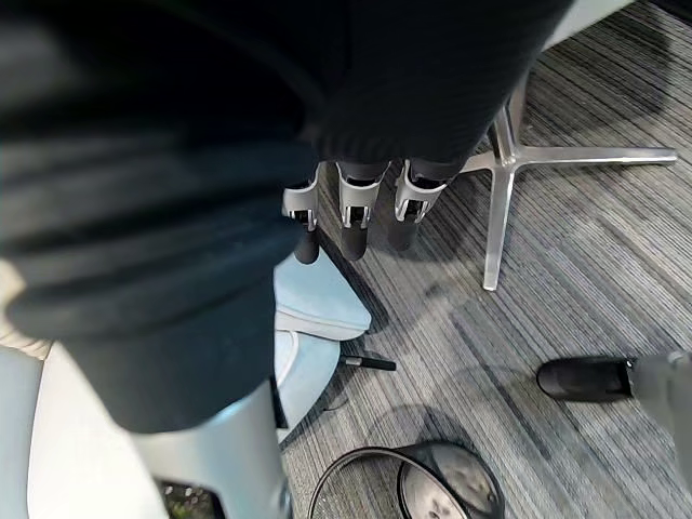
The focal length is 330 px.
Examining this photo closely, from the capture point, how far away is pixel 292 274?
0.442 meters

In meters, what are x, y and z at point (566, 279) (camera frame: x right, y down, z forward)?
(0.374, 0.011, 0.535)

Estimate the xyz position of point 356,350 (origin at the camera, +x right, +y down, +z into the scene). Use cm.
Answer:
(3.9, 16.8, 70.0)

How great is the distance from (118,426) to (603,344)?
0.622 m

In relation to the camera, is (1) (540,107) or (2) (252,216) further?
(1) (540,107)

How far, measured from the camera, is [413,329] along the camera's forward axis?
65.7 cm

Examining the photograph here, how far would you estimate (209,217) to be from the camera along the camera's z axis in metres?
0.052

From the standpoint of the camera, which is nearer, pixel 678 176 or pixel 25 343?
pixel 678 176

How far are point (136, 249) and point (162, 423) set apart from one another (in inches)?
1.31

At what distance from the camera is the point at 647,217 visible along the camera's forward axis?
1.633 ft

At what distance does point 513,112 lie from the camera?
0.569 meters

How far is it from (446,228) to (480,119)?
2.059 ft

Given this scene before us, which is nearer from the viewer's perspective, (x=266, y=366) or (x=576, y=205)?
(x=266, y=366)

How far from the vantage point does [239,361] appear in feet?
0.211

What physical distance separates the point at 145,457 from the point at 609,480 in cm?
63.0

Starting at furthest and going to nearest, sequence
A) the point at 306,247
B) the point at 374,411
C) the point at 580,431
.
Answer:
the point at 374,411
the point at 580,431
the point at 306,247

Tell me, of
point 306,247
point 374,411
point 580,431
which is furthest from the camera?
point 374,411

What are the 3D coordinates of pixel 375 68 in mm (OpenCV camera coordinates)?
(6, -31, 50)

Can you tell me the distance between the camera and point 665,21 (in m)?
0.529

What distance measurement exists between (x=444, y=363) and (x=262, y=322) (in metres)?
0.603

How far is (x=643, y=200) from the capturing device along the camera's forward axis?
1.657 feet

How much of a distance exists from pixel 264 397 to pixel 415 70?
0.067 meters

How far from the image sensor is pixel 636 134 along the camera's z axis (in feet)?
1.725
